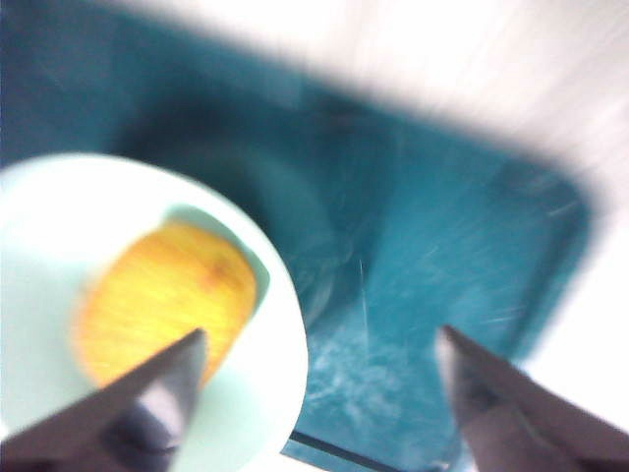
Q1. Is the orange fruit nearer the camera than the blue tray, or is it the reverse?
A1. the orange fruit

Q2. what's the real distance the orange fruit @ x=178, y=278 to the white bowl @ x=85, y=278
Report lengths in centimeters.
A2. 6 cm

